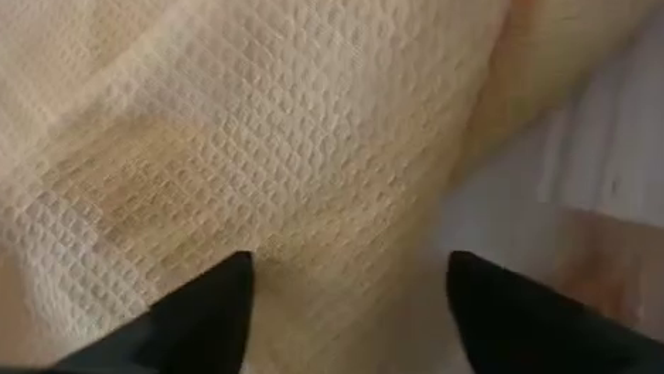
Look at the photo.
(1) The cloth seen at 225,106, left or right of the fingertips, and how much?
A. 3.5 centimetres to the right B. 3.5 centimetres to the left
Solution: B.
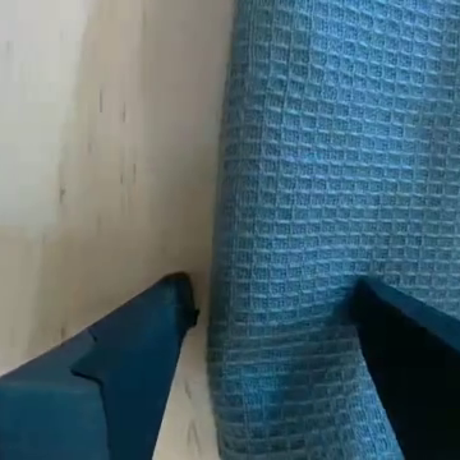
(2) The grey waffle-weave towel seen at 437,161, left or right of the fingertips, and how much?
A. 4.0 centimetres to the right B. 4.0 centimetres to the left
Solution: A.
